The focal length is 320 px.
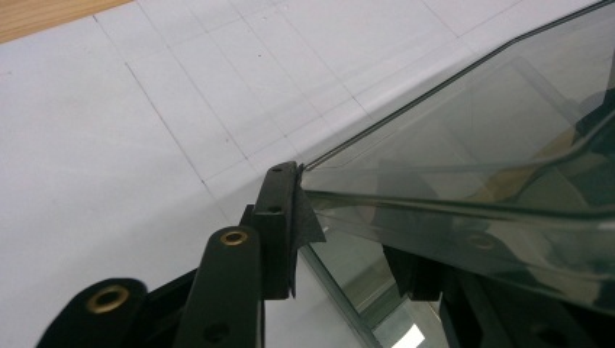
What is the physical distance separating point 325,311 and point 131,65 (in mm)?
202

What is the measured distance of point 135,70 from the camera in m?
0.212

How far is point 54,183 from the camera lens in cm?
17.7

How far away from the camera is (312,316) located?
172 millimetres

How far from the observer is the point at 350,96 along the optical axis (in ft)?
0.753

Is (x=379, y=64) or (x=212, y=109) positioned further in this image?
(x=379, y=64)

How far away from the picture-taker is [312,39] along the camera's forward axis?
0.244 meters

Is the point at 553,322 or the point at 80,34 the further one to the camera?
the point at 80,34

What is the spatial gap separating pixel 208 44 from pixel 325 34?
0.090 meters

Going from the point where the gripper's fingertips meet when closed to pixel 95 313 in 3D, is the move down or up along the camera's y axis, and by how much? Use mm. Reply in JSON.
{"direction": "down", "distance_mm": 17}

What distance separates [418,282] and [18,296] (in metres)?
0.191

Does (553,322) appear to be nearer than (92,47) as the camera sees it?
Yes

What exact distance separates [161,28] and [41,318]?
0.634 ft

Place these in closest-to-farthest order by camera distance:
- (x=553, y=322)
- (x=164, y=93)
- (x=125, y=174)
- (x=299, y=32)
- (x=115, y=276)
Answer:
(x=553, y=322) → (x=115, y=276) → (x=125, y=174) → (x=164, y=93) → (x=299, y=32)

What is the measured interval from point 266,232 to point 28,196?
0.172m

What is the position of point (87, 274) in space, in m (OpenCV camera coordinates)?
(-0.115, 0.052, 0.163)

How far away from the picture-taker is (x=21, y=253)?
162mm

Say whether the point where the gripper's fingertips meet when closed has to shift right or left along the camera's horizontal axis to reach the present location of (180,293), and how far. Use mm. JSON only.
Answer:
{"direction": "left", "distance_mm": 36}

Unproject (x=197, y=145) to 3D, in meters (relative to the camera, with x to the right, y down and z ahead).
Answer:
(-0.070, -0.018, 0.199)

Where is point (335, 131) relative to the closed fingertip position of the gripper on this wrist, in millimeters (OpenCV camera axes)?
(9, -37, 104)

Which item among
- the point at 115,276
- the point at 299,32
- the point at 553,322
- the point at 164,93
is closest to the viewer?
the point at 553,322

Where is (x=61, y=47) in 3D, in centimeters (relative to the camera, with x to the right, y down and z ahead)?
(-16.6, -8.6, 21.0)

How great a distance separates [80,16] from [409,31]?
25.2 cm

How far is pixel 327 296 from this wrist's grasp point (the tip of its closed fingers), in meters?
0.088

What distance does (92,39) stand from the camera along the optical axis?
0.707ft

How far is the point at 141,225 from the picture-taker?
0.579 feet

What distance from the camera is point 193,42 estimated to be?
227mm
